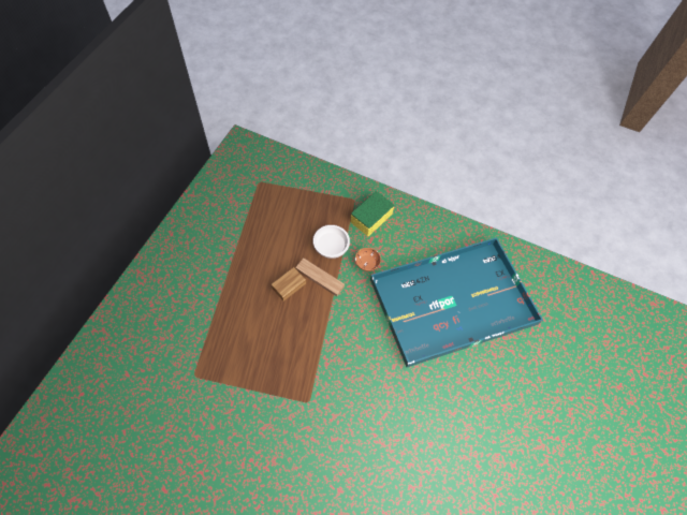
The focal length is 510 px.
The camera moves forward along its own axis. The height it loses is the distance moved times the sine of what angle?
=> approximately 62°
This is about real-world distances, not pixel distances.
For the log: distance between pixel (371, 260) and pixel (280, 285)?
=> approximately 211 mm
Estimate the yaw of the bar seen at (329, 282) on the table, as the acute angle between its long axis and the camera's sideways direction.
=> approximately 34°
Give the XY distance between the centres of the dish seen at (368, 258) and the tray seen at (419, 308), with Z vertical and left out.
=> approximately 197 mm
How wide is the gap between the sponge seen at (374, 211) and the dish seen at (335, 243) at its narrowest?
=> approximately 34 mm
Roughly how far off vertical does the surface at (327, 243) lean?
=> approximately 90°
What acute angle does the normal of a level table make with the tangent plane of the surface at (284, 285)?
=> approximately 89°
